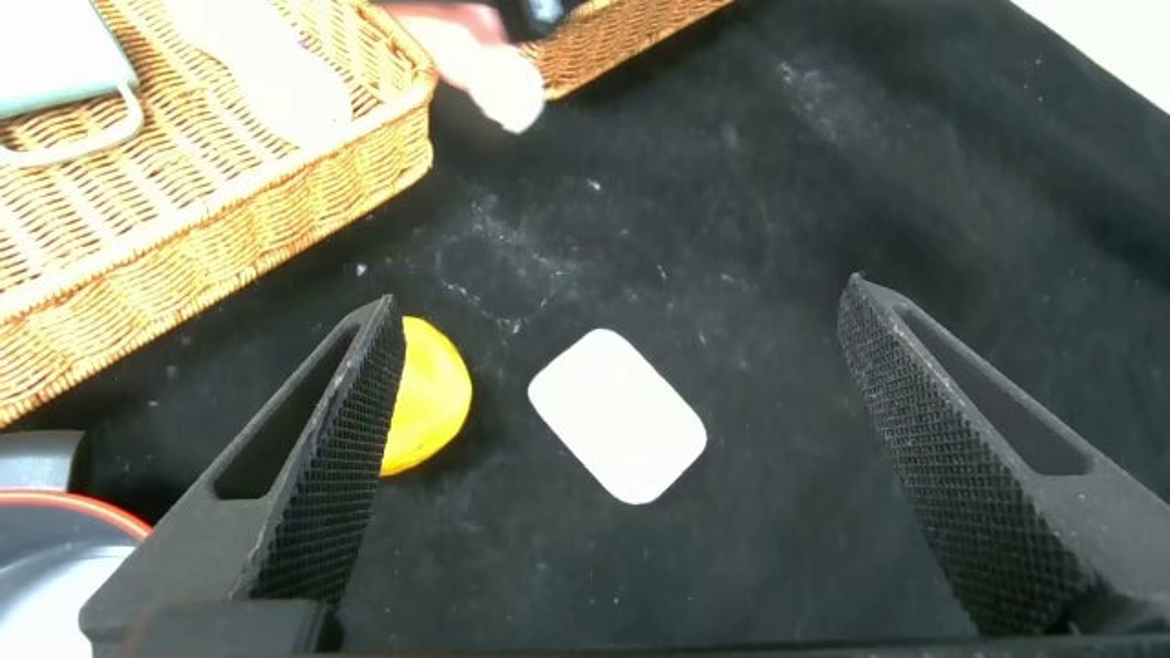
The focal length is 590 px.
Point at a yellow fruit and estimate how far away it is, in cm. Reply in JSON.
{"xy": [432, 404], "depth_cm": 26.2}
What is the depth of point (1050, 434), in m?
0.08
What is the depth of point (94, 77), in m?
0.30
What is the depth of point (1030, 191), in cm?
48.2
